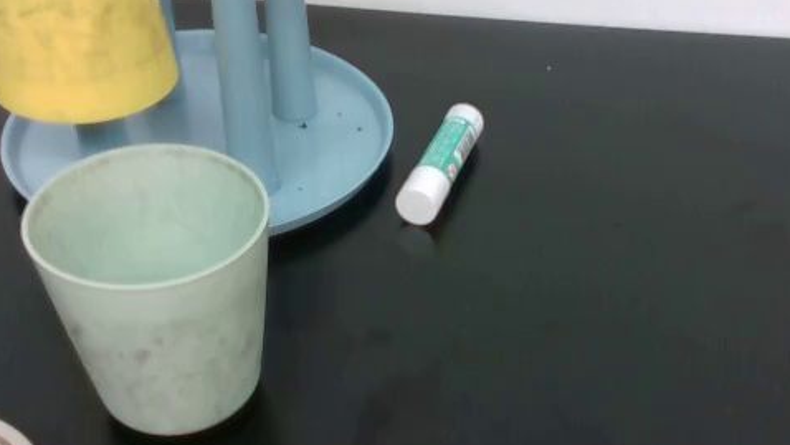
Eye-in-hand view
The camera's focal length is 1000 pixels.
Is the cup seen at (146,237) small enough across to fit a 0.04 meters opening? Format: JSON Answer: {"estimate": false}
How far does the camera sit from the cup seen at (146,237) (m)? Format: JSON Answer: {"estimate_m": 0.352}
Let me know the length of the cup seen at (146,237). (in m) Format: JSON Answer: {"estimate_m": 0.098}
